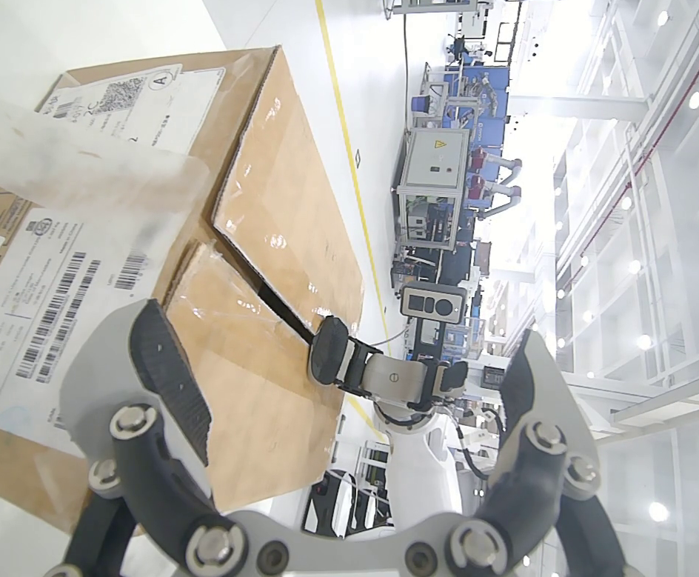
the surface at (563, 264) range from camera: 704.4 centimetres.
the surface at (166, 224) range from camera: 15.3 centimetres.
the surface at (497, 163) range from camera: 497.8 centimetres.
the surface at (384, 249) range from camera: 461.9 centimetres.
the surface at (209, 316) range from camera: 16.8 centimetres.
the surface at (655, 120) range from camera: 568.0 centimetres.
